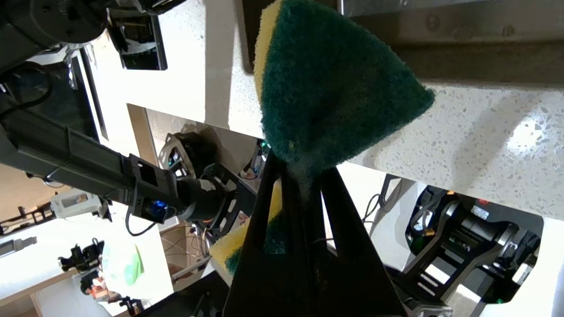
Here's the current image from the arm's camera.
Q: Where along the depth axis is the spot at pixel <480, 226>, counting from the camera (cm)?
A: The spot at pixel <480, 226> sits about 98.5 centimetres away.
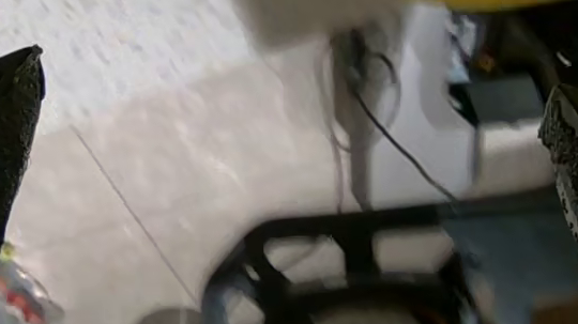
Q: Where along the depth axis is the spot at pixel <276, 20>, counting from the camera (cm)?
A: The spot at pixel <276, 20> sits about 23.7 centimetres away.
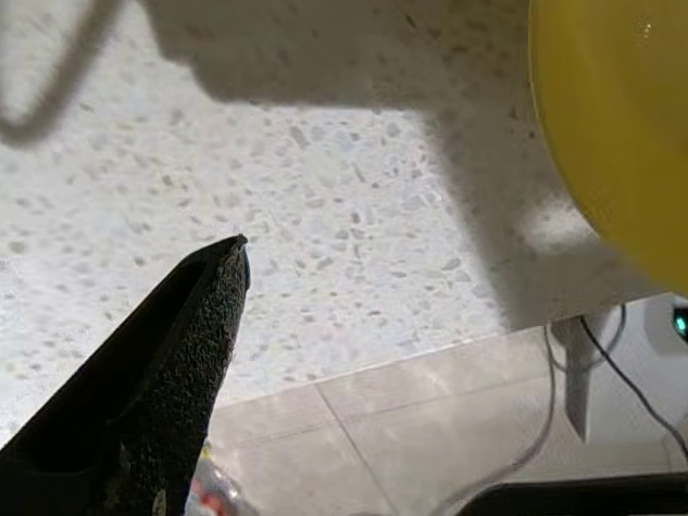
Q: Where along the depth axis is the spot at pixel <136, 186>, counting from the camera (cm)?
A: The spot at pixel <136, 186> sits about 20.7 centimetres away.
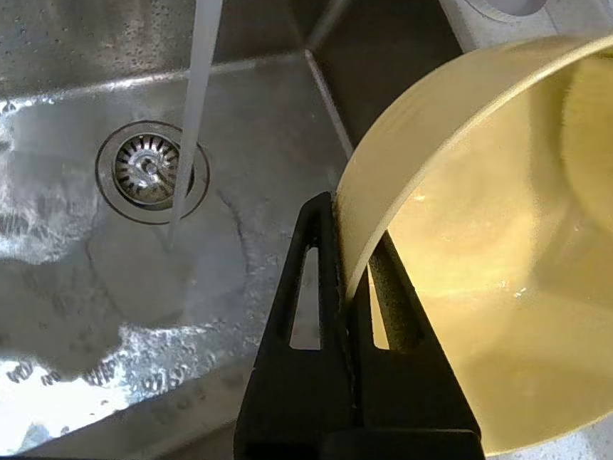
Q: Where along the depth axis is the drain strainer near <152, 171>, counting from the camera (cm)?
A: The drain strainer near <152, 171> sits about 48.9 centimetres away.
